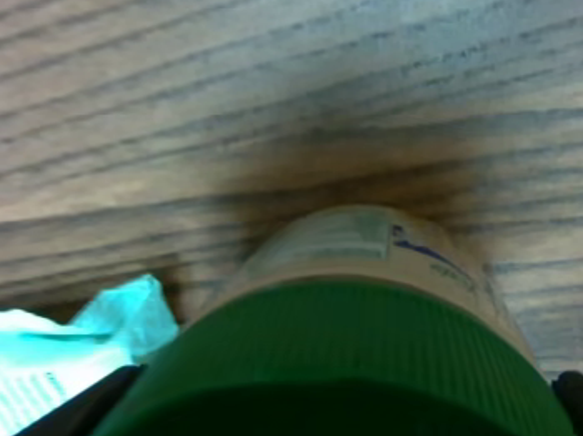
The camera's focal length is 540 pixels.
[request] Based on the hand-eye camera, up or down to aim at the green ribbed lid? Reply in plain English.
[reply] In the picture, up.
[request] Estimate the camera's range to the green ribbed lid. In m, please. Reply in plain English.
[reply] Maybe 0.056 m.
